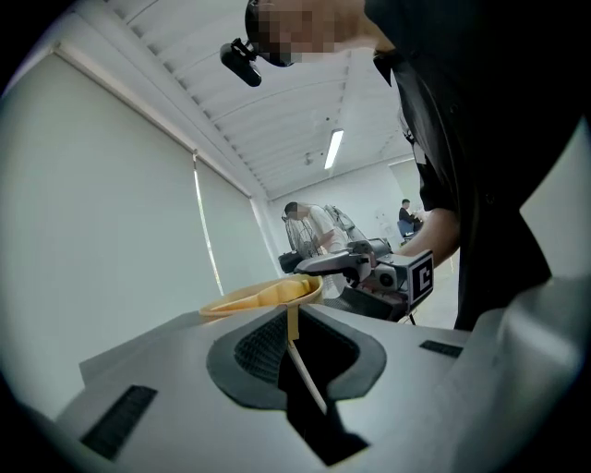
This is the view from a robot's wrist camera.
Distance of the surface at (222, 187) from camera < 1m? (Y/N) N
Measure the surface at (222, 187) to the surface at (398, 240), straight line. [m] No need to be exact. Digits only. 4.3
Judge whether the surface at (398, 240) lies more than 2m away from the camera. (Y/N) Y
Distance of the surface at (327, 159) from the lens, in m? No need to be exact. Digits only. 2.5
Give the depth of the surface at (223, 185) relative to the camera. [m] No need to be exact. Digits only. 1.9
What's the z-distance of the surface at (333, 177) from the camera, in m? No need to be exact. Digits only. 3.7
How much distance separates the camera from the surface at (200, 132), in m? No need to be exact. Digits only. 1.1
